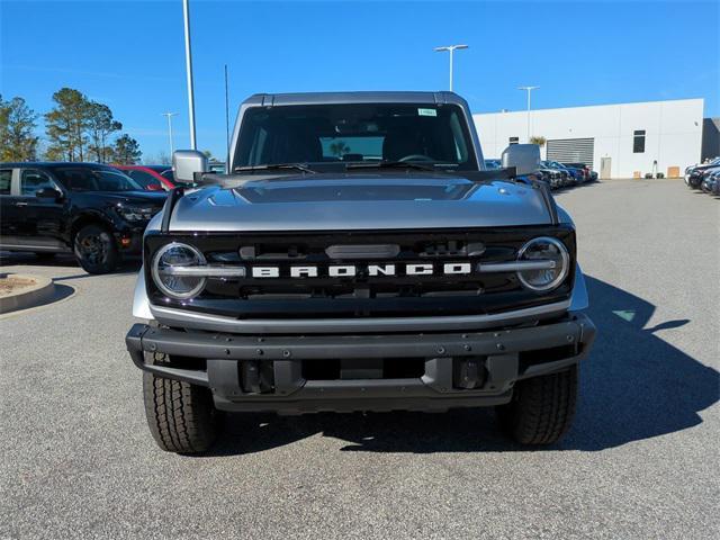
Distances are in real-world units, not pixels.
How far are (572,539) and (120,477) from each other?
211cm

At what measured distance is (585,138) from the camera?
63250mm

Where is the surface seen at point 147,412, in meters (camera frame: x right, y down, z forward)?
(-1.05, 0.70, 3.06)

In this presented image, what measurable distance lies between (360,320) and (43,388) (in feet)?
9.70

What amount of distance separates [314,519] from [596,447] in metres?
1.60

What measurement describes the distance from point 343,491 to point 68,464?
1477 mm

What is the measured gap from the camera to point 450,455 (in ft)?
10.6

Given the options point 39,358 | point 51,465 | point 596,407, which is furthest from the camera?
point 39,358

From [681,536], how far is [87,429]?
3.13m

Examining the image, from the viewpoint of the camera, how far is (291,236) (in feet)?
8.37

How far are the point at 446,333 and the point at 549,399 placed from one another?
0.80 metres

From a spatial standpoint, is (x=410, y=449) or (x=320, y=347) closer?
(x=320, y=347)

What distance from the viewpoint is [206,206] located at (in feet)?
9.10

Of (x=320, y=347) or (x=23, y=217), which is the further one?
(x=23, y=217)

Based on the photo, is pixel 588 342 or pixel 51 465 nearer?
pixel 588 342

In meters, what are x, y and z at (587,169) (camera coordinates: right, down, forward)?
(17.87, -7.90, 48.66)

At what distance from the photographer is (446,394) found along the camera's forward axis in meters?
2.61

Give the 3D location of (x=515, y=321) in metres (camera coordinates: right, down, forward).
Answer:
(0.66, 0.22, 2.62)

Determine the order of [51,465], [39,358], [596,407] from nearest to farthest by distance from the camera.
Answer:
[51,465], [596,407], [39,358]

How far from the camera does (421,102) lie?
4.38 meters

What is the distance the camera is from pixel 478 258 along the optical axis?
260 cm

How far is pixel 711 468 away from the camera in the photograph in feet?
10.0

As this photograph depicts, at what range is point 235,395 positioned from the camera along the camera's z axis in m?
2.62
